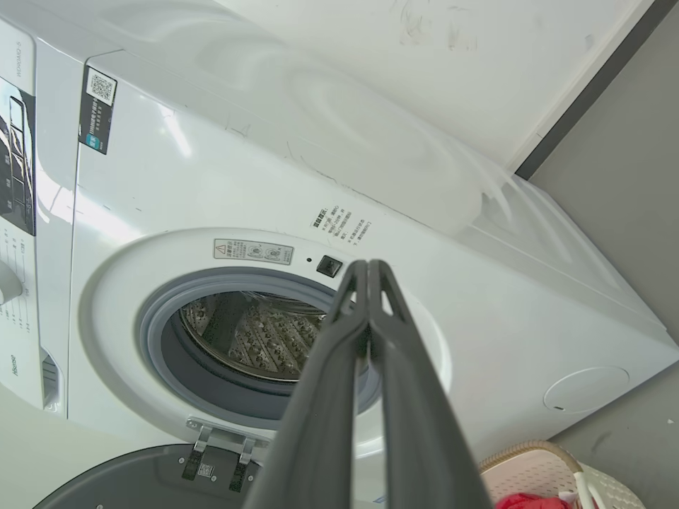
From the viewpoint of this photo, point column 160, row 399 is 57.1 centimeters away.
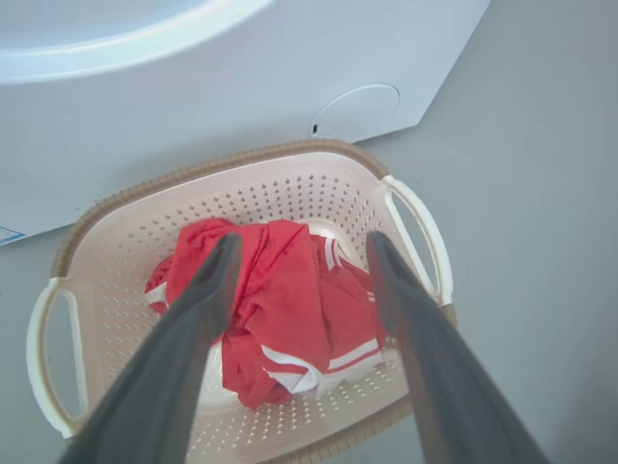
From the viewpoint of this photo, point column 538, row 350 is 39.1 centimeters away.
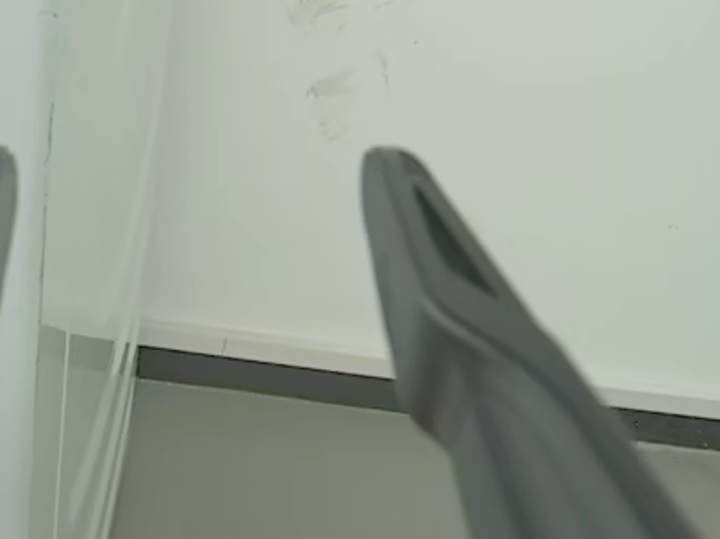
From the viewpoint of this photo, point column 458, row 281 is 9.5 centimeters away.
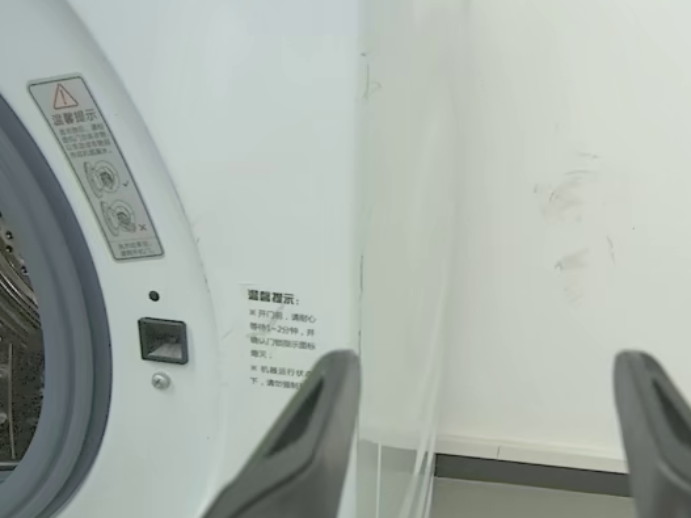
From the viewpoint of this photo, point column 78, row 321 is 34.5 centimeters away.
